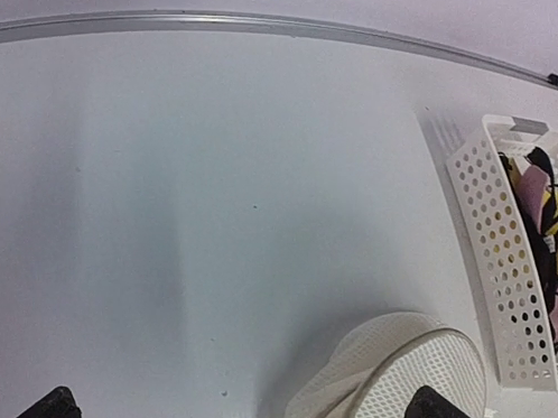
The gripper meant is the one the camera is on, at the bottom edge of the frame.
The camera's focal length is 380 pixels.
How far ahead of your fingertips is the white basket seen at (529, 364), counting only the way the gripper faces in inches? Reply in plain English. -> For the fingertips to be even with the white basket seen at (529, 364), the arm must advance 5.2 inches.
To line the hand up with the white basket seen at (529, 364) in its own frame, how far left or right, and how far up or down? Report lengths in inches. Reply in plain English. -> In the end effector's frame, pointing the fingers straight at the white basket seen at (529, 364) calls for a shift of 10.7 inches right and 6.3 inches down.
